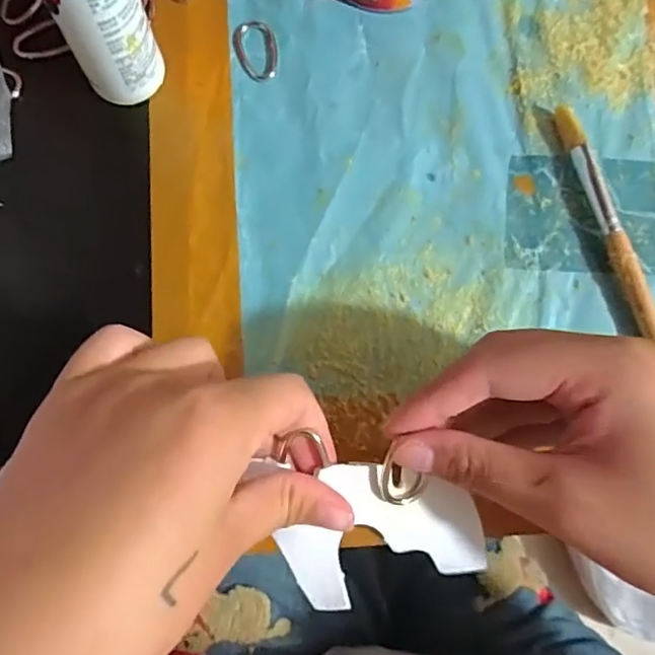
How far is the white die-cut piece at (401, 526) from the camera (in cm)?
23.0
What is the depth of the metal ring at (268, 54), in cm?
30.8
